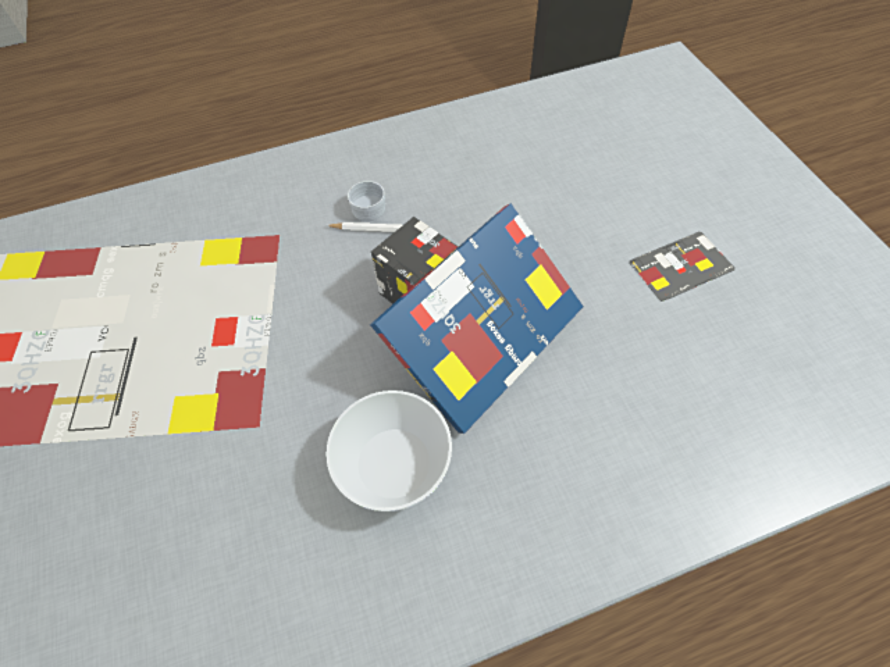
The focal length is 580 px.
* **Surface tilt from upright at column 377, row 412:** 26 degrees
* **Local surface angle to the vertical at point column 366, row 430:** 34 degrees
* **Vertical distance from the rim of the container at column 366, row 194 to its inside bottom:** 1.8 cm
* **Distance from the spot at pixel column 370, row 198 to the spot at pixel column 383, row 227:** 4.7 cm
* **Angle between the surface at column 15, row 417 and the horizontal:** 0 degrees
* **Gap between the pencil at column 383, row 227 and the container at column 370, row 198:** 0.6 cm
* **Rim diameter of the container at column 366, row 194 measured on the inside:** 3.5 cm
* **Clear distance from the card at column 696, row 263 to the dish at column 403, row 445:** 24.0 cm
